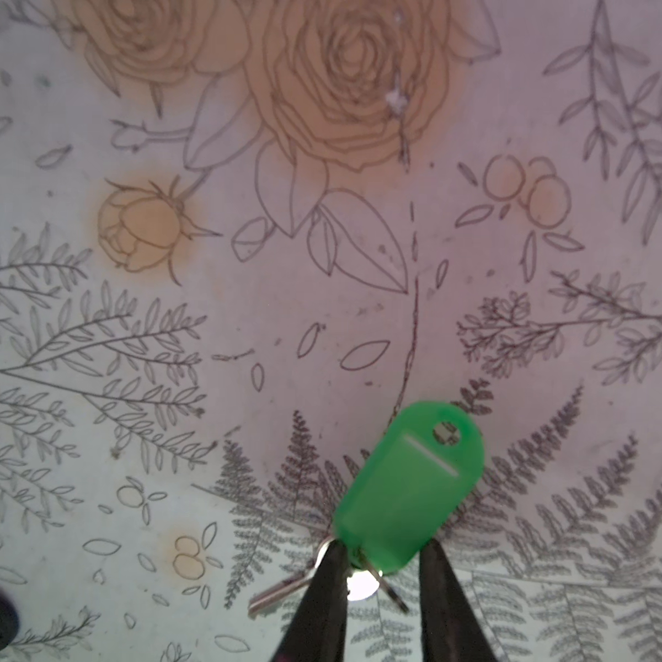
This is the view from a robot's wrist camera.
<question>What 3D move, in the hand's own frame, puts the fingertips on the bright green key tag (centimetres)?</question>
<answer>Move 0.8 cm right, 2.7 cm up and 0.0 cm back.</answer>
